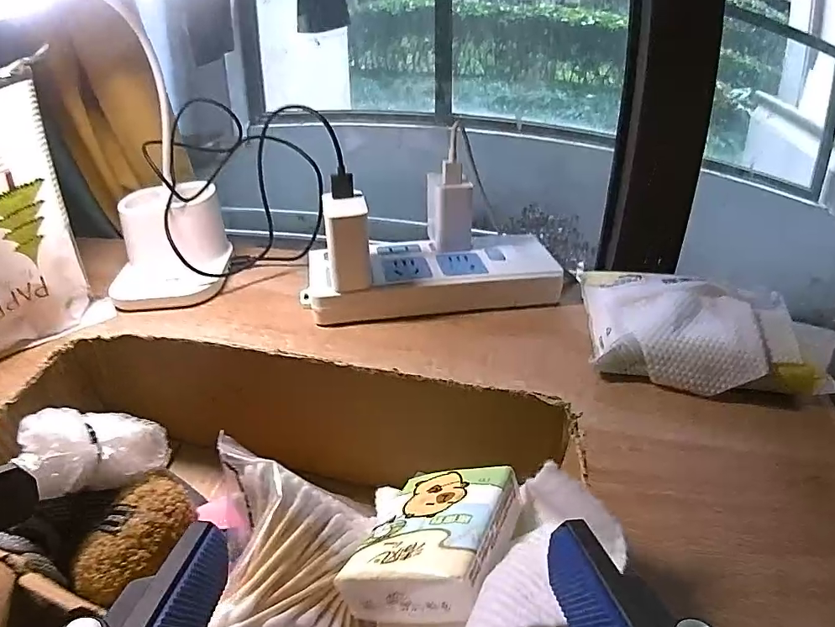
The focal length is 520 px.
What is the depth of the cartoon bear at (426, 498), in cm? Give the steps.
True span ≈ 2.5 cm
Endpoints: (403, 510), (463, 479)
Span in pixels = √((463 − 403)² + (510 − 479)²) = 68 px
Distance = focal length × true span ÷ span in pixels = 520 × 2.5 ÷ 68 = 19.1 cm
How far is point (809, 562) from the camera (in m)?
0.195
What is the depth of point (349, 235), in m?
0.325
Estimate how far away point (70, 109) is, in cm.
35.6
